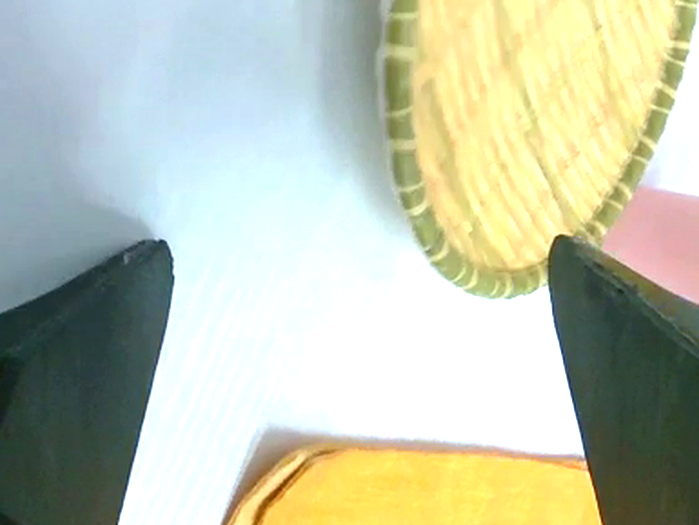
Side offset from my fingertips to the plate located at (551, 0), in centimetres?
Right: 6.3 cm.
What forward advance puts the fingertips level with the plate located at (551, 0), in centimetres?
10.7 cm.
